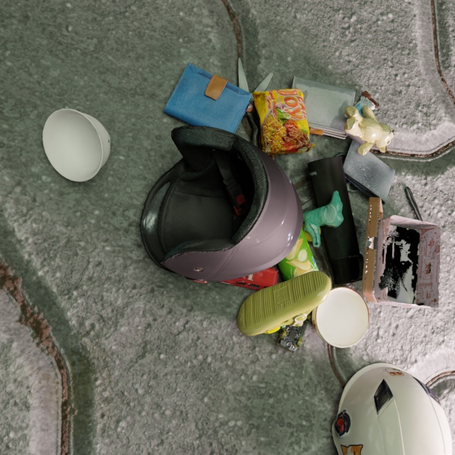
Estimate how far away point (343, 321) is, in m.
1.08
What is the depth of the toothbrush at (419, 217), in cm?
124.4
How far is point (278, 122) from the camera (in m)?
1.08
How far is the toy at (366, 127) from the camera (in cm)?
116.5
